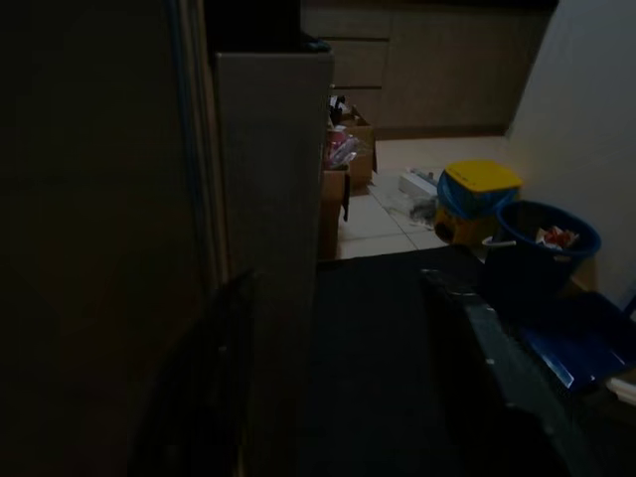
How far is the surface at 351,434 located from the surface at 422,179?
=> About 120 centimeters, straight-line.
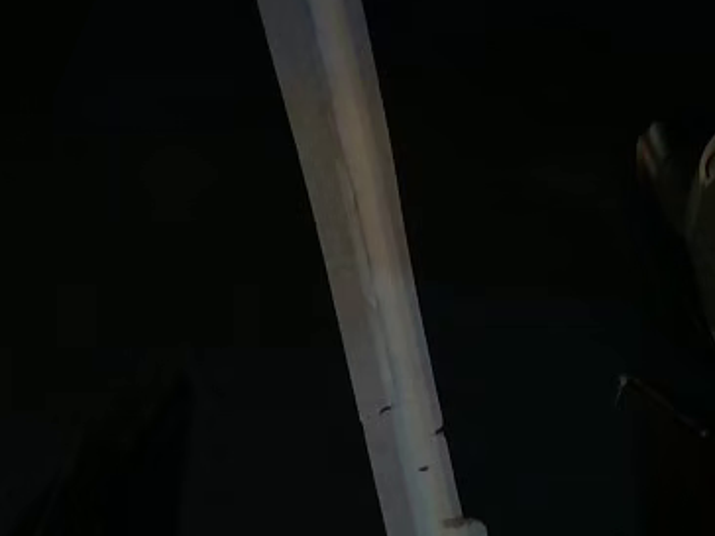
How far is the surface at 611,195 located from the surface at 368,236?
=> About 16 centimeters, straight-line.
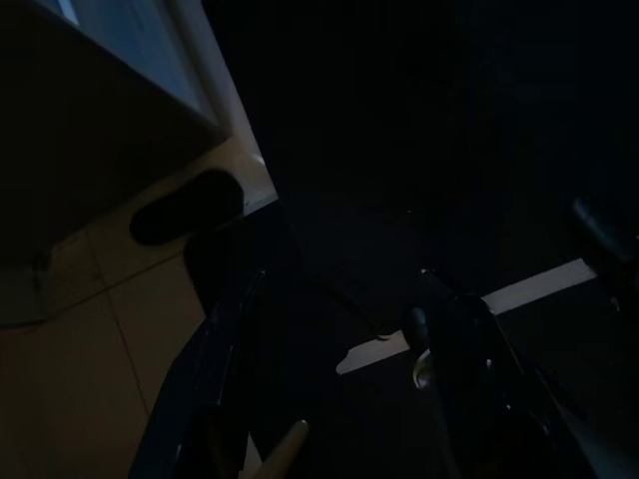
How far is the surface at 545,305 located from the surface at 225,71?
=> About 65 centimeters, straight-line.
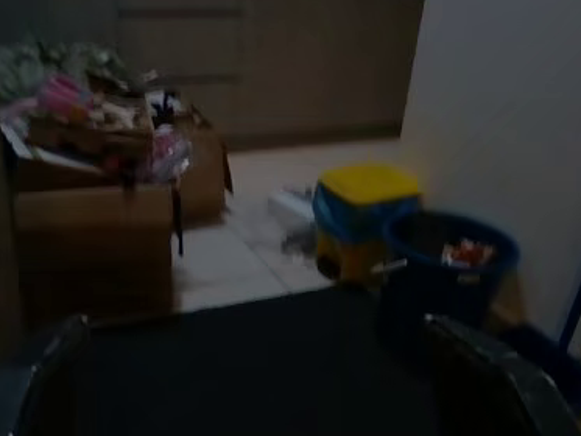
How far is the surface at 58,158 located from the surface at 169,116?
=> About 54 centimeters, straight-line.
